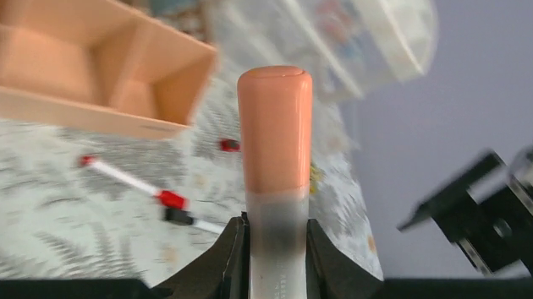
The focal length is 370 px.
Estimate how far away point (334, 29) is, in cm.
45.1
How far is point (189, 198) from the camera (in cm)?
38.6
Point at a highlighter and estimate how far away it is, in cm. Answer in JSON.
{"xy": [272, 87], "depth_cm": 11.2}
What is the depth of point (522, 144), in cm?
75.7
